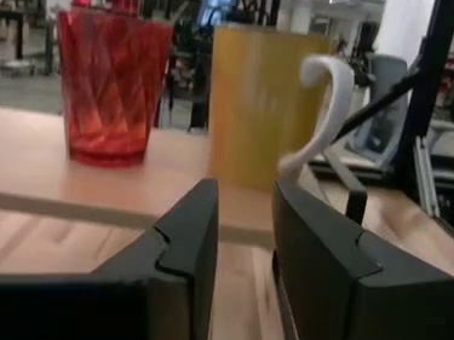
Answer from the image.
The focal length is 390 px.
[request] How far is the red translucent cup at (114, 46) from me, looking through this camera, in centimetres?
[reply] Roughly 27 centimetres from the viewpoint.
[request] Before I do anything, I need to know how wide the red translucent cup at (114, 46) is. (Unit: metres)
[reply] It measures about 0.07 metres.
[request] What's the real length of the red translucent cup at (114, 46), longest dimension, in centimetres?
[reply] It measures roughly 11 centimetres.
